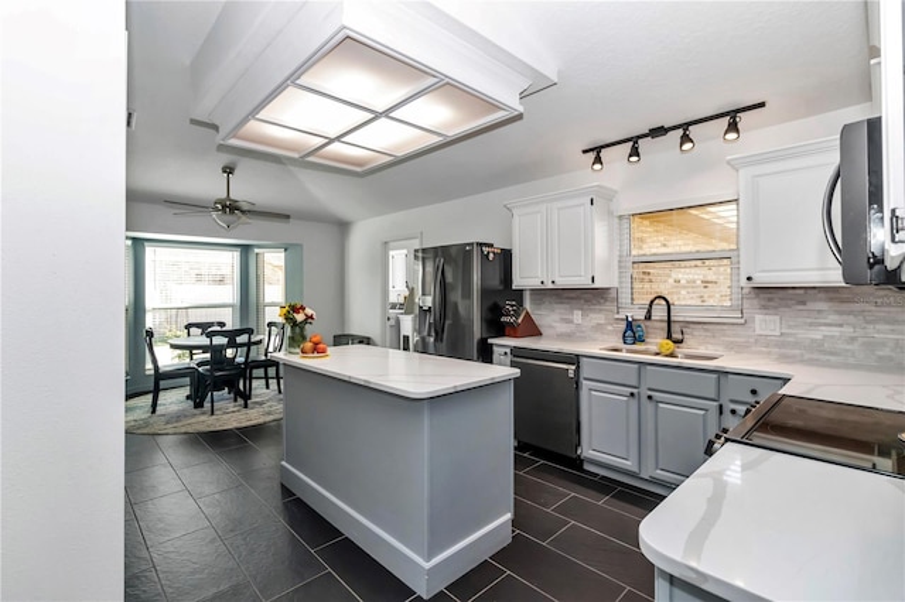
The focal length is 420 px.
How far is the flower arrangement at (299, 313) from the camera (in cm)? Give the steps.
Edge pixels: (279, 315), (315, 312)
True size ~ 26.9 cm
Size in the image = sqrt((315 - 279)**2 + (315 - 312)**2) = 36 px
Depth = focal length * true size / size in the image = 420 * 26.9 / 36 = 313.8 cm
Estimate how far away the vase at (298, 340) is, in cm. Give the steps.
Edge pixels: (297, 324), (297, 353)
True size ~ 21.6 cm
Size in the image = 353 - 324 = 29 px
Depth = focal length * true size / size in the image = 420 * 21.6 / 29 = 312.8 cm
